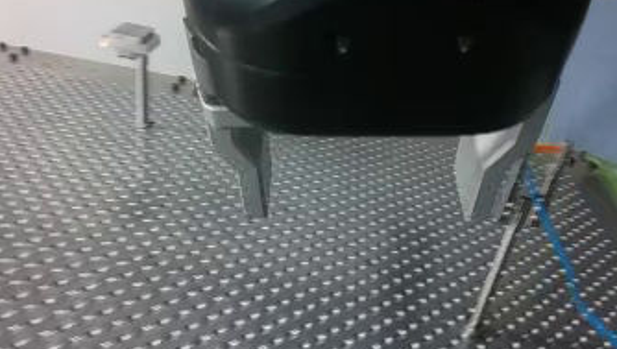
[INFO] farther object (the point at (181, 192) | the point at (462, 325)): the point at (181, 192)
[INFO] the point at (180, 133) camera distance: 63.8 cm
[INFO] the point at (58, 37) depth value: 125.8 cm
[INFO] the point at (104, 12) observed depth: 121.5 cm
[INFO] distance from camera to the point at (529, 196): 37.4 cm
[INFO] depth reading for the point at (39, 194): 49.8 cm
